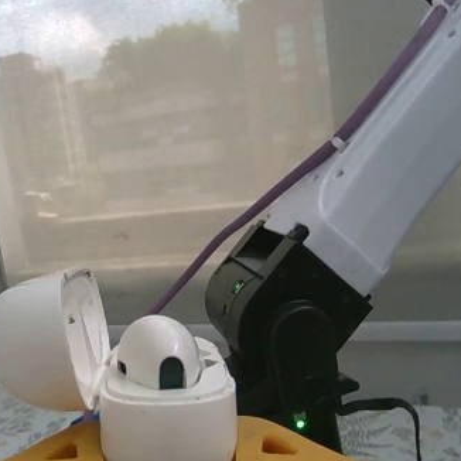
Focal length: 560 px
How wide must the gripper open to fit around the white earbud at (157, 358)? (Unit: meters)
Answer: 0.012 meters.
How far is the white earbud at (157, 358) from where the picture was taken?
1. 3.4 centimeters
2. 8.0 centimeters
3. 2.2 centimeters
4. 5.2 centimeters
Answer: 2
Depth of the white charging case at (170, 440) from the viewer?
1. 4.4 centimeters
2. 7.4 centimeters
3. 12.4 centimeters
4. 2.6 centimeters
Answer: 2
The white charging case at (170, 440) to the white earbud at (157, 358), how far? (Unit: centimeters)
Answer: 1.1 centimeters.
